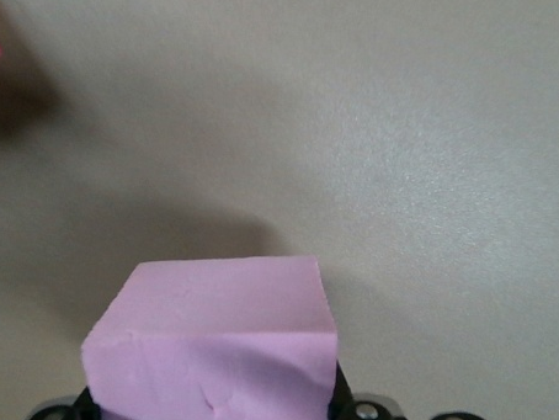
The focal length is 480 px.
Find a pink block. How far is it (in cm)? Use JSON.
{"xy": [209, 360], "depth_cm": 11.5}
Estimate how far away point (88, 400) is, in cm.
12.1
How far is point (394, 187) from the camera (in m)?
0.203
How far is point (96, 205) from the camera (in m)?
0.205
